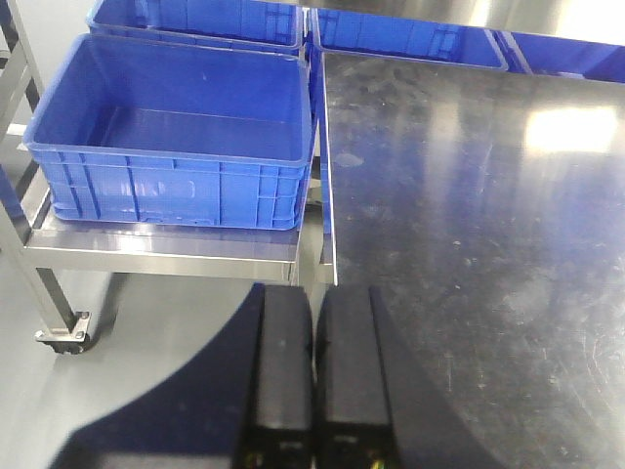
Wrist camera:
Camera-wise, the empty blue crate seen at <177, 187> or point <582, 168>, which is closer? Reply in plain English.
Comparing how far the empty blue crate seen at <177, 187> and point <582, 168> are from the camera, the nearer is point <582, 168>.
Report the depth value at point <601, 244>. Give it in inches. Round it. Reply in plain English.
Point <601, 244> sits 15 inches from the camera.
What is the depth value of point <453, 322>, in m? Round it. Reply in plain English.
Measured from the camera, point <453, 322> is 0.32 metres away.
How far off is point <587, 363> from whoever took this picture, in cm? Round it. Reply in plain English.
Looking through the camera, point <587, 363> is about 31 centimetres away.
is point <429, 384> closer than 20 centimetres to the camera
yes
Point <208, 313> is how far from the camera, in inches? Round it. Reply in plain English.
In this image, the depth of point <208, 313> is roughly 46 inches.
